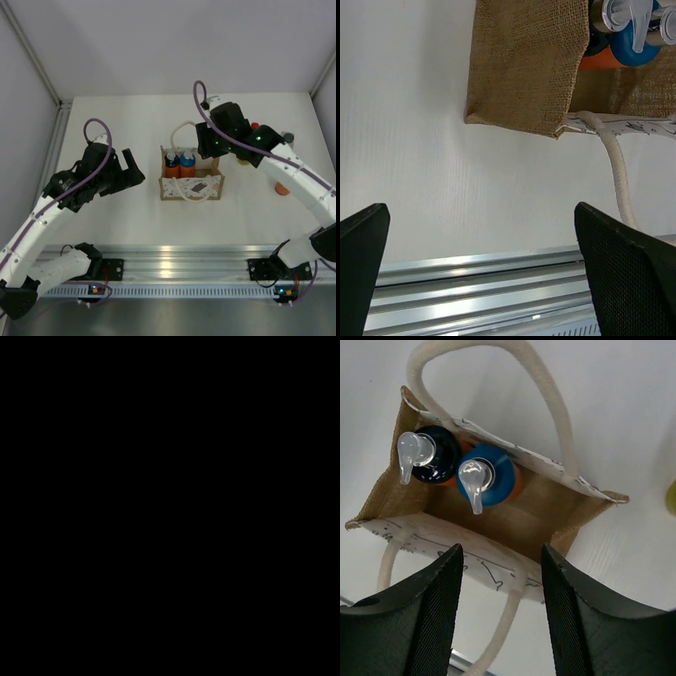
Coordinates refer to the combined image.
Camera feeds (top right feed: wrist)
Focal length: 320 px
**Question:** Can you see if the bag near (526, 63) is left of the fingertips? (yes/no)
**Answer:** no

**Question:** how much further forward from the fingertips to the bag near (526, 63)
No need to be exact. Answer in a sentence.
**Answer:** For the fingertips to be even with the bag near (526, 63), the arm must advance 16 centimetres.

